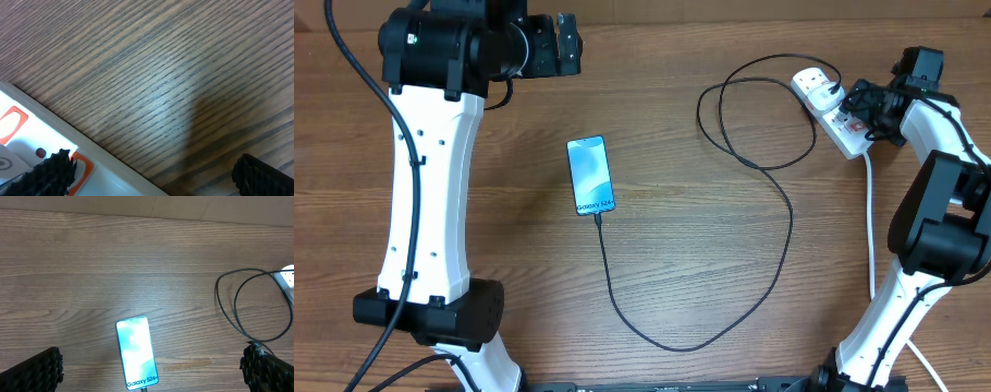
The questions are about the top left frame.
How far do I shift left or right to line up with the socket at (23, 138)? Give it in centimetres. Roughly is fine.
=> 8 to the left
